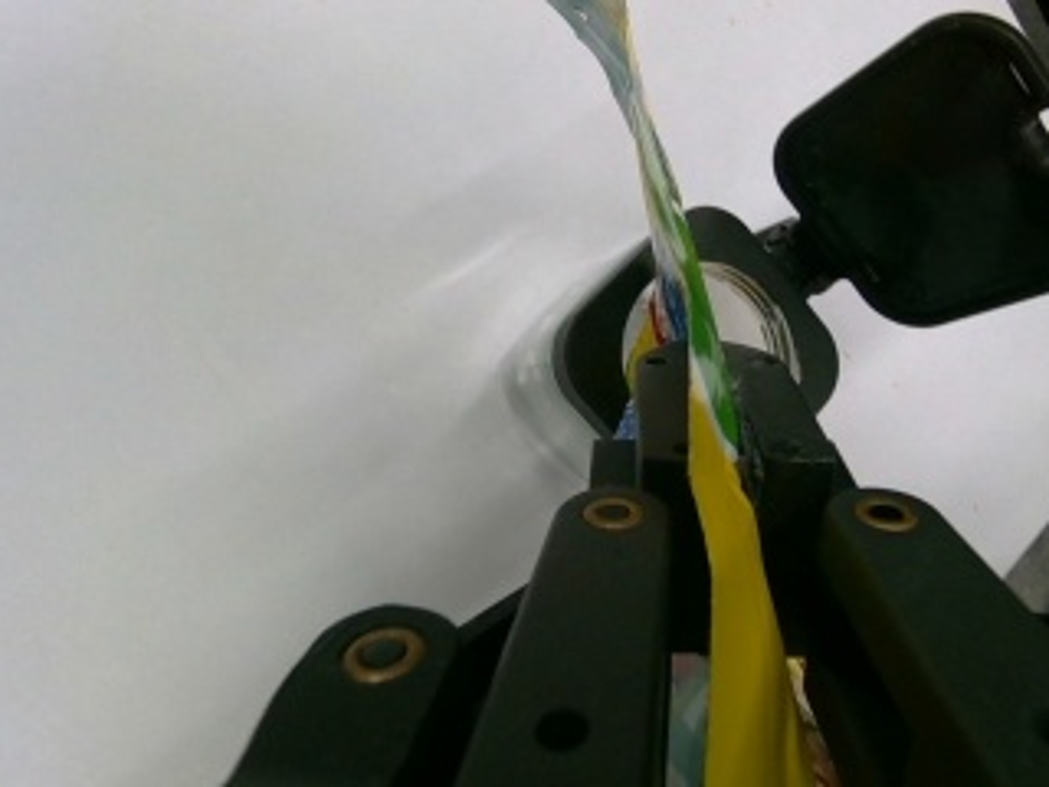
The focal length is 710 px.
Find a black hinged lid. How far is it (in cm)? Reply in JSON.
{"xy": [945, 175], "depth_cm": 17.5}
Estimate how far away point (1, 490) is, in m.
0.205
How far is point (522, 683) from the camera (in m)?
0.054
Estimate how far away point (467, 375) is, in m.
0.259
